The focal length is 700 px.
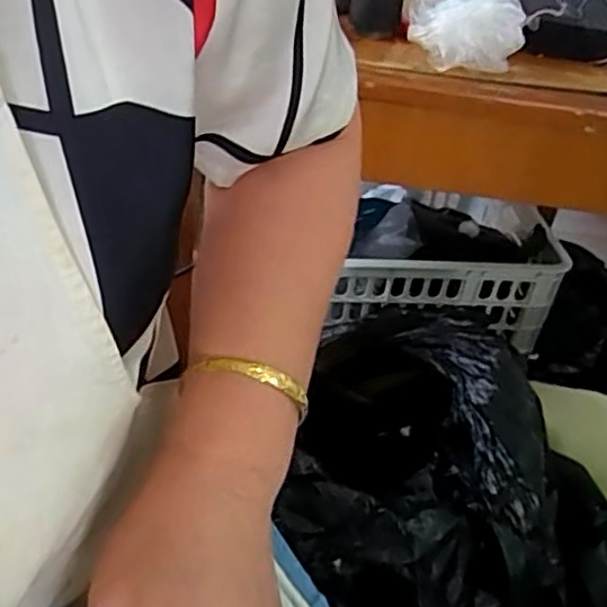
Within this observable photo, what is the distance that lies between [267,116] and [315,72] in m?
0.029

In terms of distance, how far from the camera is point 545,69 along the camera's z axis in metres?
0.640

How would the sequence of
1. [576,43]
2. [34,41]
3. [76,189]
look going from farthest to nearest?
[576,43], [76,189], [34,41]

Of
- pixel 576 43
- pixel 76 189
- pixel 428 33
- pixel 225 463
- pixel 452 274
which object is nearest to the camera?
pixel 76 189

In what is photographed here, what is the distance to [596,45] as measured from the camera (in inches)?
25.95

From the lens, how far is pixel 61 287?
0.640 feet

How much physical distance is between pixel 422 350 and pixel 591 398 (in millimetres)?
232

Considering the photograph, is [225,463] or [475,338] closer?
[225,463]

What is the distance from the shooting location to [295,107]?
314 millimetres

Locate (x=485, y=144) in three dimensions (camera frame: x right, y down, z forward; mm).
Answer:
(169, -147, 650)

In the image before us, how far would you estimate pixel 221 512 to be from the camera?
27.7 cm

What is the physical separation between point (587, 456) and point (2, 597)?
70.7 centimetres

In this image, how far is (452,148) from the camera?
2.135 ft

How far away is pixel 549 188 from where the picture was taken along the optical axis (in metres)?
0.673

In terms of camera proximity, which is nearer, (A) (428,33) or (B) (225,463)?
(B) (225,463)

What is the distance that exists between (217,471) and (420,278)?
71.0 cm

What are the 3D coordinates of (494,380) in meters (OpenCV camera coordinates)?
(0.182, 0.072, 0.680)

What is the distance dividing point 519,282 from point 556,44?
377 millimetres

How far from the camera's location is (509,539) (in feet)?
2.108

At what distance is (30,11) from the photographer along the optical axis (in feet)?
0.548

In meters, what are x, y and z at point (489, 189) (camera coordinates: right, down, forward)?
(0.180, -0.111, 0.684)

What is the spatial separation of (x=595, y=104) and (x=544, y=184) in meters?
0.088

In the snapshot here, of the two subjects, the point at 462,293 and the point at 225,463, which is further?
the point at 462,293
